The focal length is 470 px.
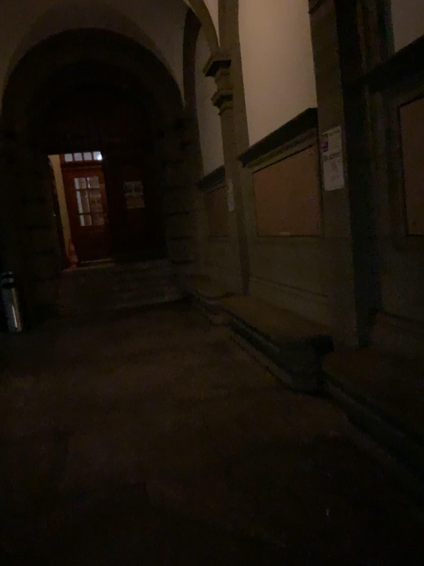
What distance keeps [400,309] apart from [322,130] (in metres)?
1.39

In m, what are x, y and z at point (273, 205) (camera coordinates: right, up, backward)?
(0.65, 0.74, -4.90)

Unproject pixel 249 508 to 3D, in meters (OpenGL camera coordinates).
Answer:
(0.19, -1.17, -2.38)

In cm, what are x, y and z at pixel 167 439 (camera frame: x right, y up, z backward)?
(-30, -112, -325)

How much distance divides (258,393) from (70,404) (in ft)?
5.46

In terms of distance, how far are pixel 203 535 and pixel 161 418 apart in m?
1.47

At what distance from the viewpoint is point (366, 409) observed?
2.62m

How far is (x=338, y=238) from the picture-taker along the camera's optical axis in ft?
11.9

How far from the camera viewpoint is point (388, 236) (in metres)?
3.04

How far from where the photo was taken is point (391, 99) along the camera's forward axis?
9.25 ft

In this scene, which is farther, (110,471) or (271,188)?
(271,188)

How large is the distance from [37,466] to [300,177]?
10.5ft

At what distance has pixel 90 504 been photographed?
2.58 meters

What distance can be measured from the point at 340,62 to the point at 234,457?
2.65 meters

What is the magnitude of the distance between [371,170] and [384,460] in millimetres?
1786

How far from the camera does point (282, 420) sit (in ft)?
11.1

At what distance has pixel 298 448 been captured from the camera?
2.93 m

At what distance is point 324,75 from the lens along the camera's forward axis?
10.8 feet

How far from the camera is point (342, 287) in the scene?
3650 millimetres
